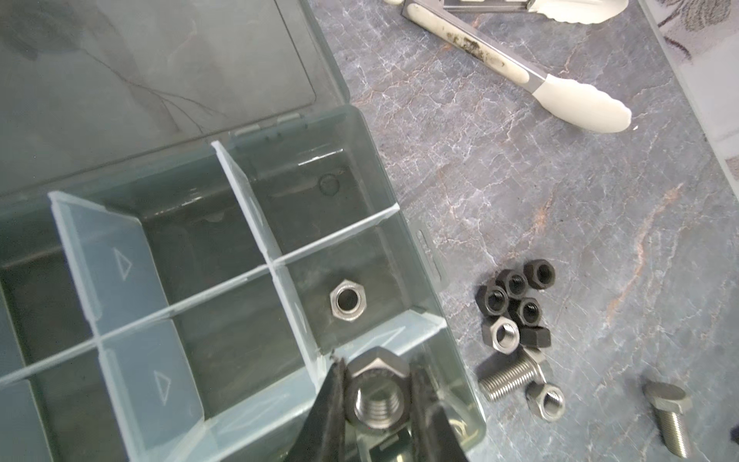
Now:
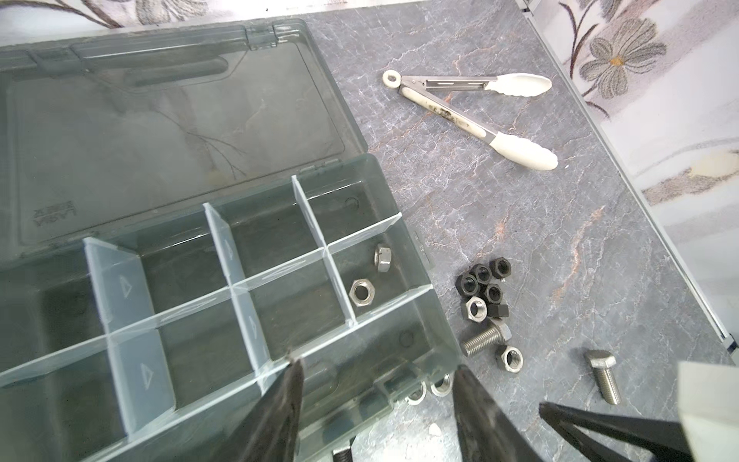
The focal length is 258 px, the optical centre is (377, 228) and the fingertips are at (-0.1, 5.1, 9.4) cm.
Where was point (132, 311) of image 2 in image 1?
out of view
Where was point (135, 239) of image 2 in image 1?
out of view
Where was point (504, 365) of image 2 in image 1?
[538, 409]
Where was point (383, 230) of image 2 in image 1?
[372, 225]
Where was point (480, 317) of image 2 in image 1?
[510, 347]
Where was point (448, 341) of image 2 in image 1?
[468, 405]
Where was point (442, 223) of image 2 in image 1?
[459, 210]
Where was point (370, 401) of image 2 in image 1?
out of view
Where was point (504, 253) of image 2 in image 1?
[544, 251]
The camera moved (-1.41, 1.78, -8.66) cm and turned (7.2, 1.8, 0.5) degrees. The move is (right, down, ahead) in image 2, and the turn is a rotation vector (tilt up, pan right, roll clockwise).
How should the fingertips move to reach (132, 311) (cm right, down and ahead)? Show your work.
In image 1: out of view, so can't triangulate
Depth ≈ 18.8 cm
Right of the camera ≈ -18.0 cm
Down from the camera ≈ 5.7 cm
Offset = (right, down, depth) − fingertips = (-18.0, 5.7, 18.8) − (-0.1, 5.1, 9.4) = (-17.9, 0.6, 9.4) cm
Between the fingers? no
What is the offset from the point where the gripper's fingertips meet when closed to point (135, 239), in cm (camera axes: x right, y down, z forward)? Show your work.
In image 1: out of view, so can't triangulate
Depth ≈ 20.6 cm
Right of the camera = (x − centre x) × depth / focal length = (135 − 377) × 20.6 / 258 = -19.3 cm
Down from the camera = (y − centre y) × depth / focal length = (239 − 228) × 20.6 / 258 = 0.9 cm
Offset = (right, down, depth) − fingertips = (-19.3, 0.9, 20.6) − (-0.1, 5.1, 9.4) = (-19.2, -4.2, 11.2) cm
Between the fingers? no
